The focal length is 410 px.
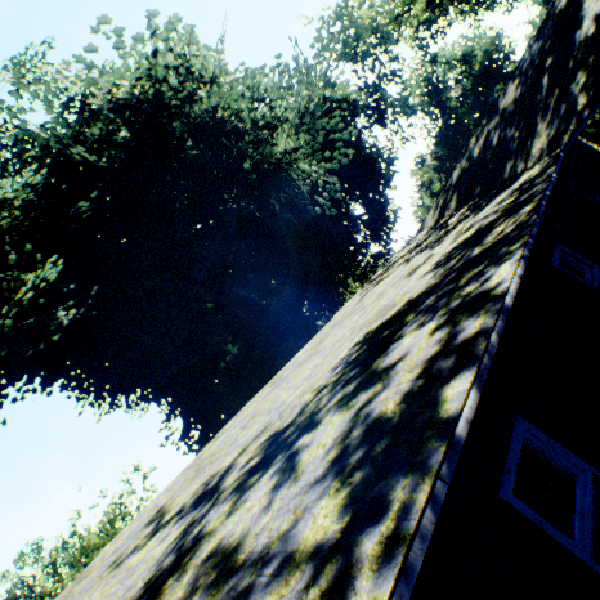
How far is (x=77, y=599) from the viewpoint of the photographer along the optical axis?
543 cm

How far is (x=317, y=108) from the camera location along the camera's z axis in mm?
20153

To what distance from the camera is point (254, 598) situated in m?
2.39

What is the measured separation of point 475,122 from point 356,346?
260ft

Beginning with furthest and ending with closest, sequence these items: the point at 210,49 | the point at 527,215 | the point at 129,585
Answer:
the point at 210,49 → the point at 527,215 → the point at 129,585

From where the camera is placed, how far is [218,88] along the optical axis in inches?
613

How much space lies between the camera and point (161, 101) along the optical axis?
1429 centimetres

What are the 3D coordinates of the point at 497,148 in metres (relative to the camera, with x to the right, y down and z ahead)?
(5.71, -4.39, 11.47)

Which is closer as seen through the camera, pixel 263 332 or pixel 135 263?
pixel 135 263

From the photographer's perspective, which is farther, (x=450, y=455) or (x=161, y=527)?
(x=161, y=527)

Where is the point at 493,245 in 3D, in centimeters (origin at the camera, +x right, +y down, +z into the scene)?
(249, -72, 524)

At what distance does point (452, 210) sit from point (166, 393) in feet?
57.7

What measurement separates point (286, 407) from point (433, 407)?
3.63 m

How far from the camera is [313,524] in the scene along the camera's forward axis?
102 inches

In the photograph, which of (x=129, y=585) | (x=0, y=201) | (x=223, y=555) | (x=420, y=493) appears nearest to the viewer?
(x=420, y=493)

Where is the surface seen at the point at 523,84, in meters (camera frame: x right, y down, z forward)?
(6.44, -6.22, 11.26)

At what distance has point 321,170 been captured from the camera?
54.1 ft

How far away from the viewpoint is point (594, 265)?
773 centimetres

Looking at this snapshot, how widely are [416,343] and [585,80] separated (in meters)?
7.99

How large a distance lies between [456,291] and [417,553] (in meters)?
3.22

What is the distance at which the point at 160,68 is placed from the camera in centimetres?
1469

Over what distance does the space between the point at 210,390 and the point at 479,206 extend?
1876cm

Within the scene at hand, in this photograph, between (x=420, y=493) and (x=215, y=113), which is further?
(x=215, y=113)
